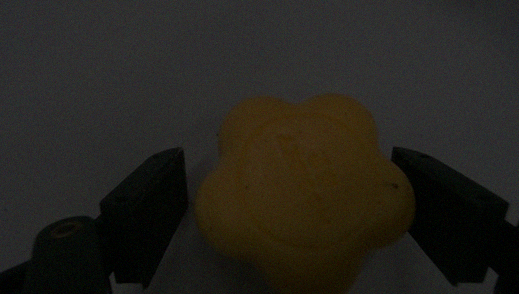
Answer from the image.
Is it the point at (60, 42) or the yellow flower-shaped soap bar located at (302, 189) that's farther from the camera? point at (60, 42)
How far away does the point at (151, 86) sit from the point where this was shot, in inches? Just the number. 4.8
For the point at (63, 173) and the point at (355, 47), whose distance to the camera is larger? point at (355, 47)
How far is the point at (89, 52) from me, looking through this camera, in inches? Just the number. 5.0
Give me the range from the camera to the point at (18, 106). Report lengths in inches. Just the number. 4.6
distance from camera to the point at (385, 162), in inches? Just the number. 3.1
